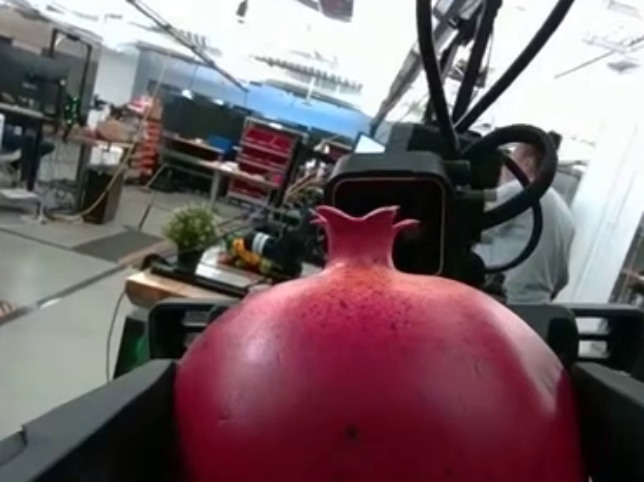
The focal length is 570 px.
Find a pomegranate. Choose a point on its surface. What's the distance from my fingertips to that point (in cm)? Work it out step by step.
Where the fingertips would meet: at (386, 390), depth ≈ 11.0 cm
Pomegranate: at (378, 479), depth ≈ 8.0 cm
Ahead = object depth − fingertip depth = 8.0 − 11.0 = -3.0 cm
Right of the fingertips ≈ -0.4 cm
Down from the fingertips ≈ 0.7 cm
Total distance = √(ahead² + right² + down²) = √((-3.0)² + (-0.4)² + 0.7²) = 3.1 cm
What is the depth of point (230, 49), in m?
5.352
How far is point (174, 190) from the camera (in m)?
6.010
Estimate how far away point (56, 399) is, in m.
2.446
